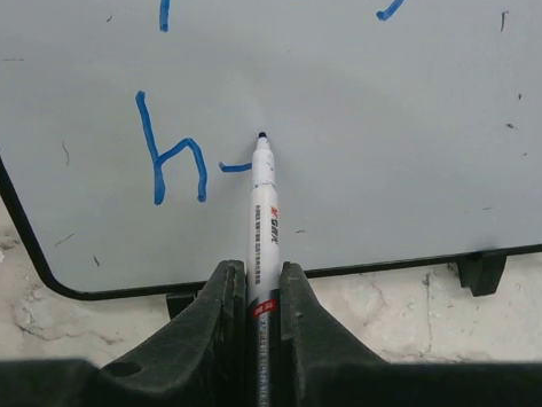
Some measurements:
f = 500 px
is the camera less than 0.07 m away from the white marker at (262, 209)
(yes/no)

no

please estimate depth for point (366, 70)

18.1 cm

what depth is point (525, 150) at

21.5 cm

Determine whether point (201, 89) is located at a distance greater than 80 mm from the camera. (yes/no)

yes

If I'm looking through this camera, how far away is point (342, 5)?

16.4 cm

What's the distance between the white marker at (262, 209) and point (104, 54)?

7.4 cm

